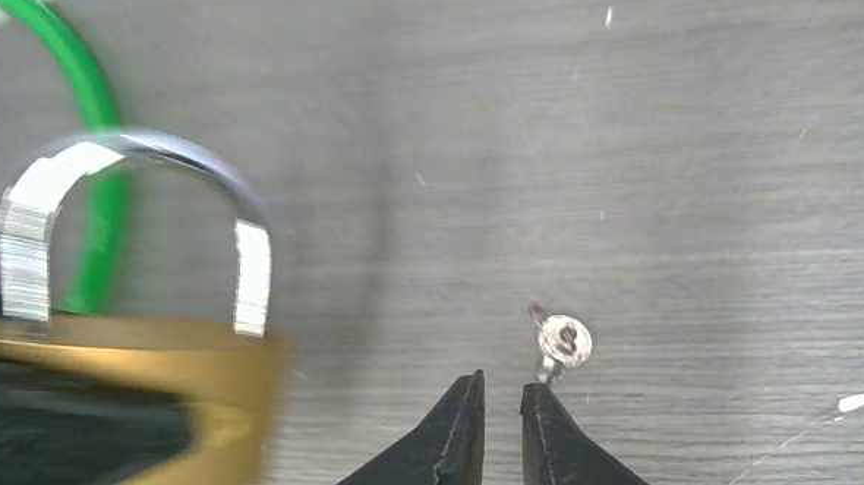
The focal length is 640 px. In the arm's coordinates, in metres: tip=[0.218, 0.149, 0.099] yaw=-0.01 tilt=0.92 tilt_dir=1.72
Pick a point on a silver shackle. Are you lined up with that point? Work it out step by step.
Silver shackle: at (90, 153)
Spot straight below the gripper: (549, 376)
Offset right in the picture ≈ -0.083 m
Offset up in the picture ≈ 0.053 m
Picture right, in the arm's axes = (cos(yaw), sin(yaw)) = (cos(-0.01), sin(-0.01)) = (1.000, -0.010)
Picture up, in the arm's axes = (-sin(yaw), cos(yaw)) = (0.010, 1.000)
Move = offset right × picture right + offset up × picture up = -0.083 × (1.000, -0.010) + 0.053 × (0.010, 1.000) = (-0.082, 0.054) m
Goal = tip + move = (0.218, 0.149) + (-0.082, 0.054) = (0.136, 0.203) m
Length of the move = √((-0.082)² + 0.054²) = 0.098 m
Lined up (within 0.02 m)? 0.098 ≥ 0.02, so no
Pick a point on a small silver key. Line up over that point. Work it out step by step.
Small silver key: at (564, 340)
Spot straight below the gripper: (549, 376)
Offset right in the picture ≈ 0.006 m
Offset up in the picture ≈ 0.013 m
Picture right, in the arm's axes = (cos(yaw), sin(yaw)) = (cos(-0.01), sin(-0.01)) = (1.000, -0.010)
Picture up, in the arm's axes = (-sin(yaw), cos(yaw)) = (0.010, 1.000)
Move = offset right × picture right + offset up × picture up = 0.006 × (1.000, -0.010) + 0.013 × (0.010, 1.000) = (0.006, 0.013) m
Goal = tip + move = (0.218, 0.149) + (0.006, 0.013) = (0.224, 0.162) m
Length of the move = √(0.006² + 0.013²) = 0.014 m
Lined up to begin with (within 0.02 m)? 0.014 < 0.02, so yes
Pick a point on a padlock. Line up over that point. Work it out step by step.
Padlock: at (198, 359)
Spot straight below the gripper: (549, 376)
Offset right in the picture ≈ -0.077 m
Offset up in the picture ≈ 0.008 m
Picture right, in the arm's axes = (cos(yaw), sin(yaw)) = (cos(-0.01), sin(-0.01)) = (1.000, -0.010)
Picture up, in the arm's axes = (-sin(yaw), cos(yaw)) = (0.010, 1.000)
Move = offset right × picture right + offset up × picture up = -0.077 × (1.000, -0.010) + 0.008 × (0.010, 1.000) = (-0.077, 0.009) m
Goal = tip + move = (0.218, 0.149) + (-0.077, 0.009) = (0.141, 0.158) m
Length of the move = √((-0.077)² + 0.009²) = 0.078 m
Lined up to begin with (within 0.02 m)? 0.078 ≥ 0.02, so no
